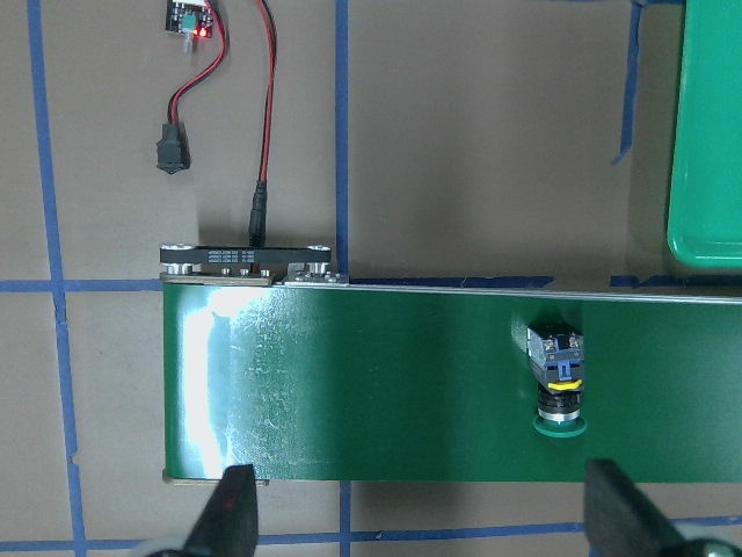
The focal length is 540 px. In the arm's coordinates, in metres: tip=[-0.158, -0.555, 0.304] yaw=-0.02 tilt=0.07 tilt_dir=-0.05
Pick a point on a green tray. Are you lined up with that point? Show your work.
Green tray: pixel (704, 226)
Spot straight below the gripper: (370, 322)
Gap right in the image: about 0.300 m
Gap up in the image: about 0.061 m
Image right, in the arm's axes = (cos(yaw), sin(yaw)) = (cos(-0.02), sin(-0.02)) = (1.000, -0.020)
Image up, in the arm's axes = (-sin(yaw), cos(yaw)) = (0.020, 1.000)
Move = gap right * image right + gap up * image up = 0.300 * (1.000, -0.020) + 0.061 * (0.020, 1.000) = (0.301, 0.055) m
New position = tip + move = (-0.158, -0.555) + (0.301, 0.055) = (0.143, -0.500) m
Distance to move = sqrt(0.301^2 + 0.055^2) = 0.306 m
Lined up (within 0.02 m)? 0.306 >= 0.02, so no
